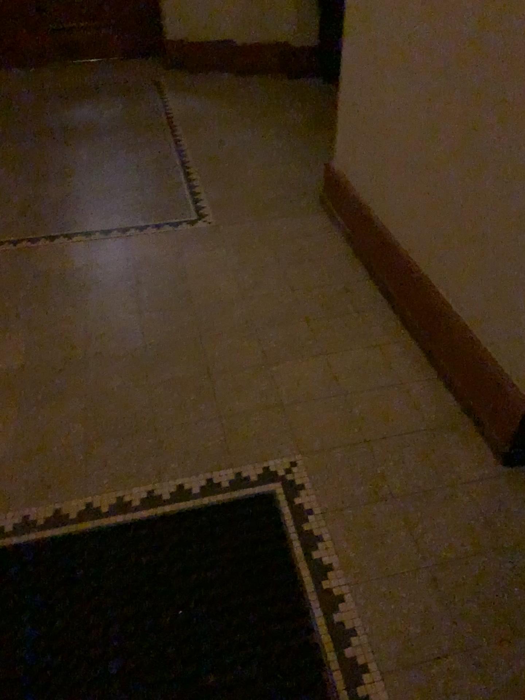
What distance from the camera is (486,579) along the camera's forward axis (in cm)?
137

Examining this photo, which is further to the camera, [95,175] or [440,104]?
[95,175]

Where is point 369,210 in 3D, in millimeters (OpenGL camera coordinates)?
(436, 534, -2354)

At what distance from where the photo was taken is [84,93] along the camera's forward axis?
14.1ft

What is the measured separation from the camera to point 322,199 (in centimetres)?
287

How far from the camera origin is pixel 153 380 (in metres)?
1.93

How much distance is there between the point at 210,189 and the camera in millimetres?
3037

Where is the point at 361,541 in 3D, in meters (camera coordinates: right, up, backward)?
(0.25, -0.50, -1.46)

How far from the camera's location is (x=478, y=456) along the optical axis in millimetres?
1654

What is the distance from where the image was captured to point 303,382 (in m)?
1.91

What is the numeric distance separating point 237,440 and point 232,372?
0.99 feet

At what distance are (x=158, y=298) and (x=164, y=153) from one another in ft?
4.88

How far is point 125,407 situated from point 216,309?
1.90ft

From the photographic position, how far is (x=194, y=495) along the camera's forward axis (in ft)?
5.19

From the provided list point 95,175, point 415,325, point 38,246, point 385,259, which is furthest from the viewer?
point 95,175

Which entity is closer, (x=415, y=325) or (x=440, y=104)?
(x=440, y=104)

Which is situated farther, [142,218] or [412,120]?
[142,218]

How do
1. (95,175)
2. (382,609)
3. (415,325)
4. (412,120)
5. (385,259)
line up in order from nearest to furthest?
(382,609)
(412,120)
(415,325)
(385,259)
(95,175)

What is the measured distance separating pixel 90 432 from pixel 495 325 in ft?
3.96

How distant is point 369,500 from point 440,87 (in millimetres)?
1179

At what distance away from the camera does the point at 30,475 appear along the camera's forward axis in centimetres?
164

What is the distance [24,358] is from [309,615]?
4.25 feet

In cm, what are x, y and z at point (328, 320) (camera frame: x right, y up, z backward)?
(25, 8, -217)
